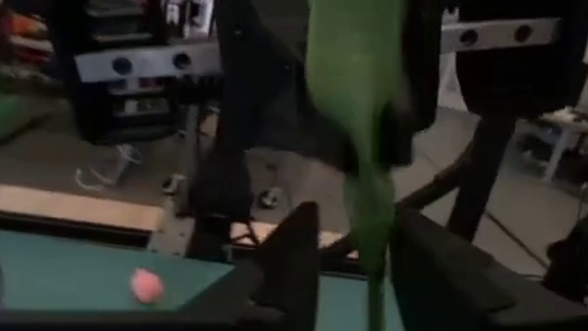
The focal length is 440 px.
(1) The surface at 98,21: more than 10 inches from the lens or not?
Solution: no
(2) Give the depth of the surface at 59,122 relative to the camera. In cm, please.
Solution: Looks like 354.7 centimetres.
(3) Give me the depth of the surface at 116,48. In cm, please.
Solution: It's roughly 15.2 centimetres from the lens.
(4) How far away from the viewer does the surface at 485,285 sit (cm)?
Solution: Roughly 6.4 centimetres.
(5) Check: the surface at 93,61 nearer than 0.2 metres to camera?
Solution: yes
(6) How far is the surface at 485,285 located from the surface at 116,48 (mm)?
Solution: It comes to 137 millimetres.
